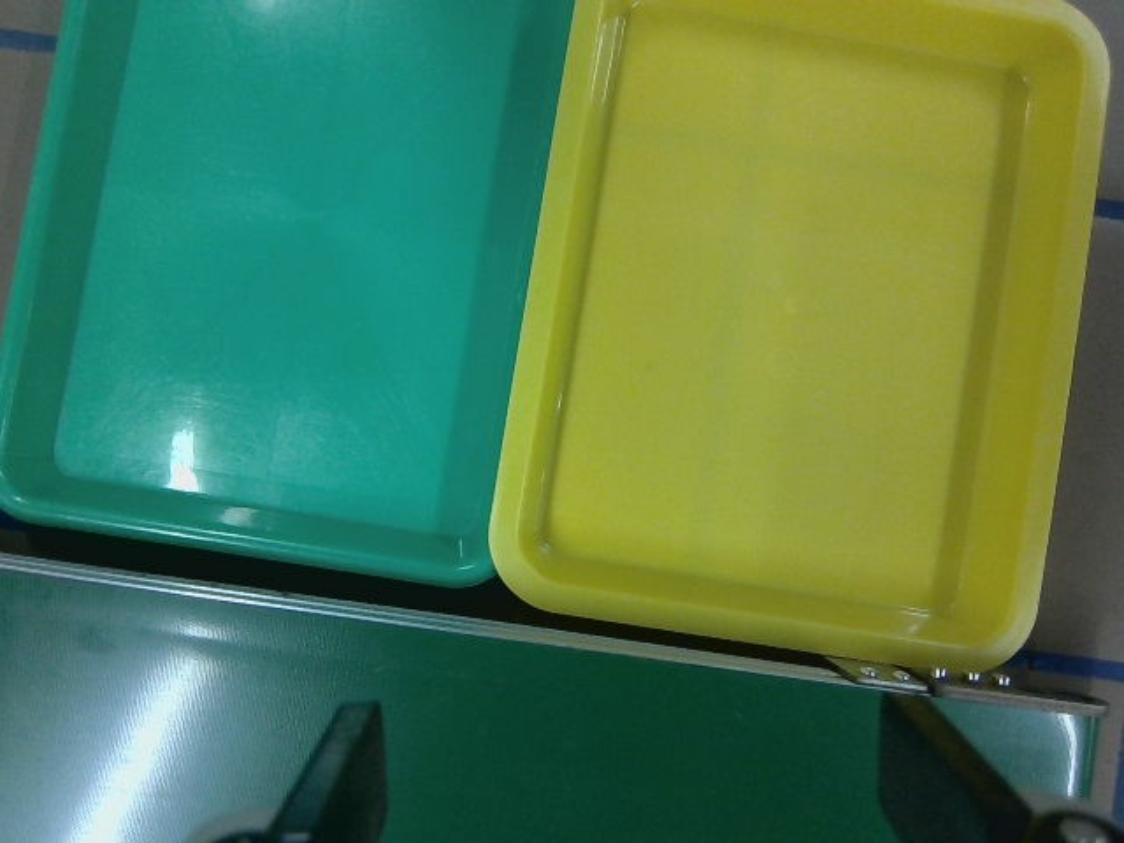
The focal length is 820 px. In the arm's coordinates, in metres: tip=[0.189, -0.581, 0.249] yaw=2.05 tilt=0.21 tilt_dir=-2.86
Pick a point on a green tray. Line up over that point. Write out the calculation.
Green tray: pixel (264, 264)
Where the gripper would land: (574, 592)
Gap right in the image ≈ -0.150 m
Gap up in the image ≈ 0.162 m
Image right, in the arm's axes = (cos(yaw), sin(yaw)) = (cos(2.05), sin(2.05)) = (-0.461, 0.887)
Image up, in the arm's axes = (-sin(yaw), cos(yaw)) = (-0.887, -0.461)
Move = gap right × image right + gap up × image up = -0.150 × (-0.461, 0.887) + 0.162 × (-0.887, -0.461) = (-0.075, -0.208) m
New position = tip + move = (0.189, -0.581) + (-0.075, -0.208) = (0.114, -0.789) m
Length of the move = √((-0.075)² + (-0.208)²) = 0.221 m
Lined up to begin with (within 0.02 m)? 0.221 ≥ 0.02, so no
